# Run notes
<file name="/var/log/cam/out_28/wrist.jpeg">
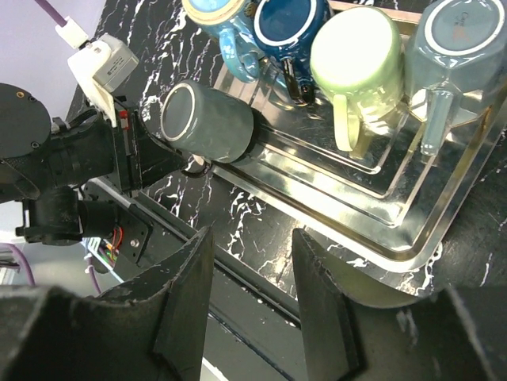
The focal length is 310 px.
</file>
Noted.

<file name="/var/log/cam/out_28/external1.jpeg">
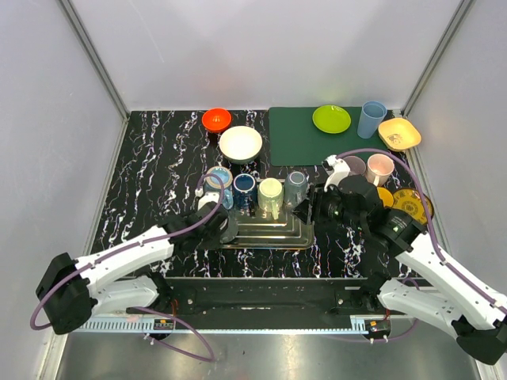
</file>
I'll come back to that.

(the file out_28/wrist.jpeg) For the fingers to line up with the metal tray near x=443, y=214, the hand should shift 7 inches right.
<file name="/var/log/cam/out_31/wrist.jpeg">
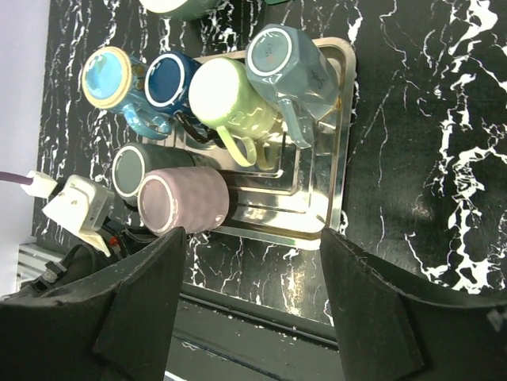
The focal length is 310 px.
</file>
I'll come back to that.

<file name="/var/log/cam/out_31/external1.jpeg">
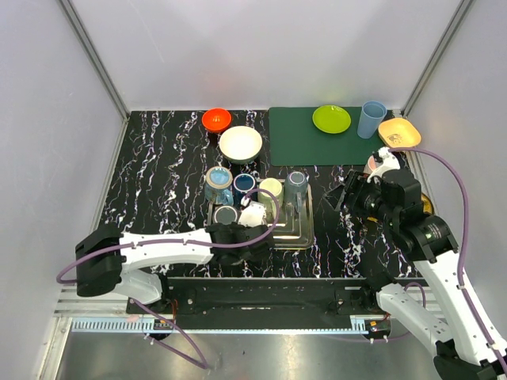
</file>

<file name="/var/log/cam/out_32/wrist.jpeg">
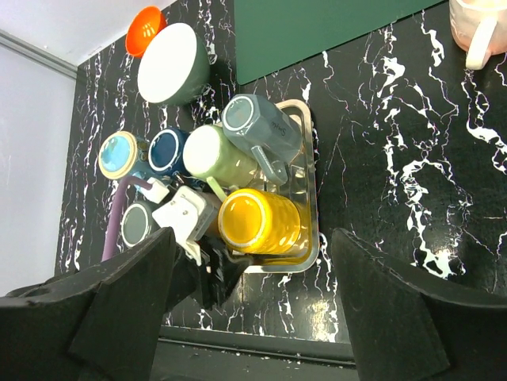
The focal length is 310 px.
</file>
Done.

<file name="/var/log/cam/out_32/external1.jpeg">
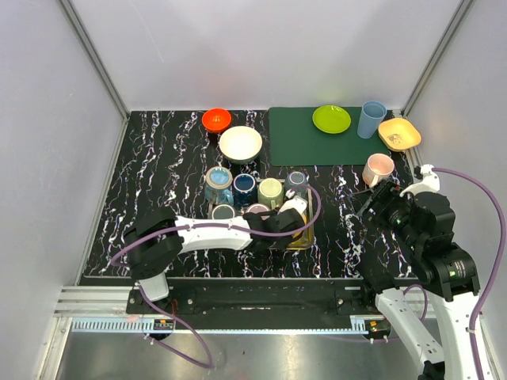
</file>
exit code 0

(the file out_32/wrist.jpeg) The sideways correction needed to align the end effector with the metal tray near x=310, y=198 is 3 inches right.
